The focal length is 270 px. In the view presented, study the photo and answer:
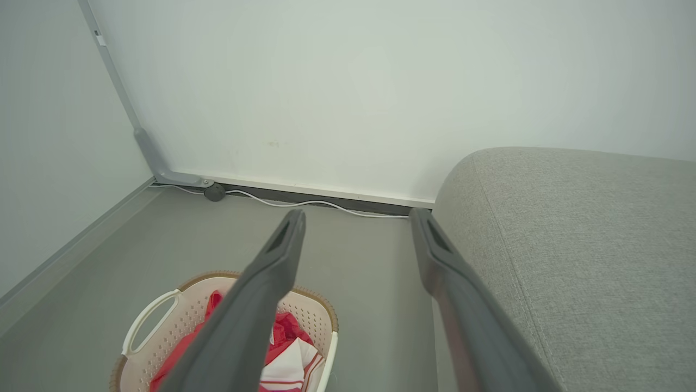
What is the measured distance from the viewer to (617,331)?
0.181 metres

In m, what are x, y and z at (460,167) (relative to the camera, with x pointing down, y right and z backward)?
(-0.044, 0.188, -0.449)

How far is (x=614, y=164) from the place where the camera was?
0.343m

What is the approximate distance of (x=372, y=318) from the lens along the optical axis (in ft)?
1.681

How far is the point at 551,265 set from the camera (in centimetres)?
23.8

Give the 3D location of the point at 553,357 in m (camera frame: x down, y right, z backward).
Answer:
(0.117, 0.148, -0.187)

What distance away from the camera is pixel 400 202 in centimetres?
71.9

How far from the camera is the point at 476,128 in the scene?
0.582 meters

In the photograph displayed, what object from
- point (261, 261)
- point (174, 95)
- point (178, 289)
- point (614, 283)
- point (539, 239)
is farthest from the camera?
point (174, 95)

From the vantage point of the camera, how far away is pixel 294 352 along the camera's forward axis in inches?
16.21

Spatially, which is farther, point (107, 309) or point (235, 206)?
point (235, 206)

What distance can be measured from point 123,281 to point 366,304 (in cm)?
53.5

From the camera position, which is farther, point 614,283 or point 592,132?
point 592,132

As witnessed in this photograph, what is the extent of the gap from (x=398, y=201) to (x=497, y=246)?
437 mm

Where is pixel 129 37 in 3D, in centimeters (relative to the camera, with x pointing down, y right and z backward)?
(-36.2, -50.5, -59.5)

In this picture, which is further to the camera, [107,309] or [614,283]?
[107,309]

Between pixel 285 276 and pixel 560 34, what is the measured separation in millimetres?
619

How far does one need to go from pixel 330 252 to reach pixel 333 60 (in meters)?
0.427

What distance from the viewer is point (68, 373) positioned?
1.401ft

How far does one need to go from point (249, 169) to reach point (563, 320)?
737mm

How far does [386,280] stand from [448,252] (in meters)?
0.524

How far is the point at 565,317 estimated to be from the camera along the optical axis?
20.2 centimetres

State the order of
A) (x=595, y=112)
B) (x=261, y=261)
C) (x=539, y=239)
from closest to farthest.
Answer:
(x=261, y=261) → (x=539, y=239) → (x=595, y=112)
